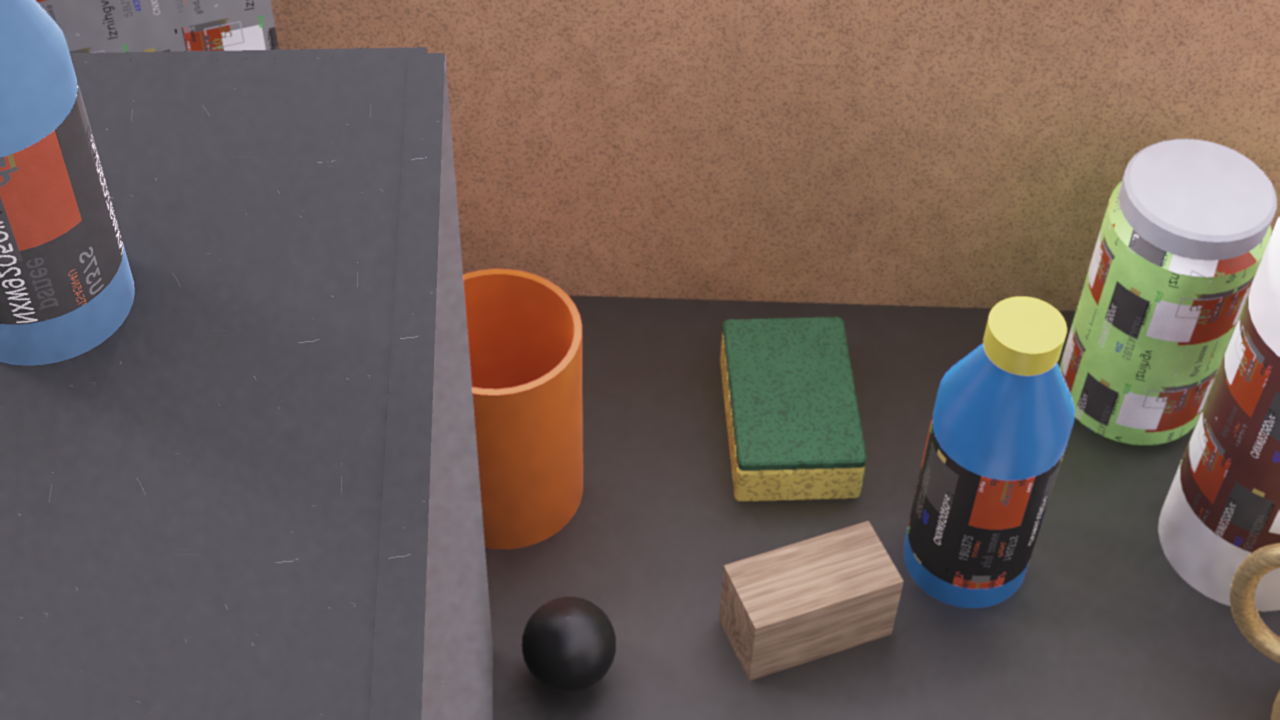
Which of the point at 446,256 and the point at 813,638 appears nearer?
the point at 446,256

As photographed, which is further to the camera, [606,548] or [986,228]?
[986,228]

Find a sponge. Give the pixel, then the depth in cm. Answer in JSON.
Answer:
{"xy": [791, 409], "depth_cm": 81.4}

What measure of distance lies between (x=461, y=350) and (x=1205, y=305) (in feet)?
1.187

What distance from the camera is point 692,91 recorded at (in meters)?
0.799

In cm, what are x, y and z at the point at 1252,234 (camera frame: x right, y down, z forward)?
(25.9, -5.3, 74.0)

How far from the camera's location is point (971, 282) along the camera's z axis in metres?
0.887

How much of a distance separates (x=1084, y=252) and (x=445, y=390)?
480 mm

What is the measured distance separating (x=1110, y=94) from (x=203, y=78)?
1.461 ft

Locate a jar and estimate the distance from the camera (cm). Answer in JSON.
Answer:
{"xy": [1166, 289], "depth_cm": 75.9}

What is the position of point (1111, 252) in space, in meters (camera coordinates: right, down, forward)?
(0.208, -0.047, 0.774)

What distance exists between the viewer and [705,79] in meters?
0.793

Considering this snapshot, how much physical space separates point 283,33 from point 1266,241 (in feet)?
1.447

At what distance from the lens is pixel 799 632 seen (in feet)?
2.416

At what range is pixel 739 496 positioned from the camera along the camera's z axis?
31.89 inches

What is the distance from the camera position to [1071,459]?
0.835 m

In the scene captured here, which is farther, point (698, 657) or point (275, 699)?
point (698, 657)

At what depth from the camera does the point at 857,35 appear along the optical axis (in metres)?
0.773

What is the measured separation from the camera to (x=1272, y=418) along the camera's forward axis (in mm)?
697
